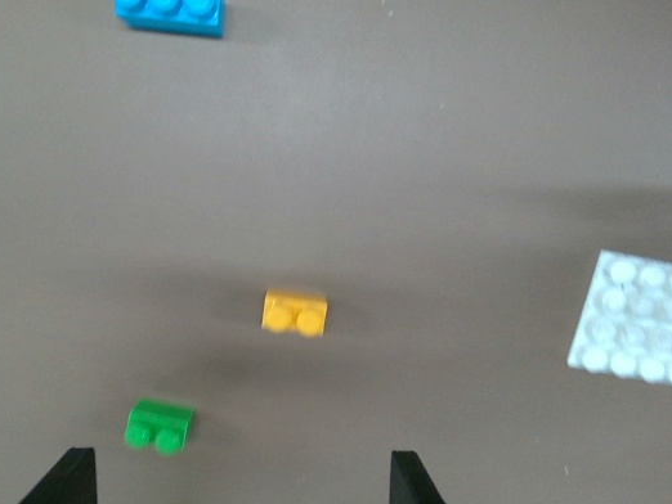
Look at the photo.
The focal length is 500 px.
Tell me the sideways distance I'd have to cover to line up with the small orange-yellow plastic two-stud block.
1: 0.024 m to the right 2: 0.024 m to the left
1
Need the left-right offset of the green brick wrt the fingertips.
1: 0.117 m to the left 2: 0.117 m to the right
1
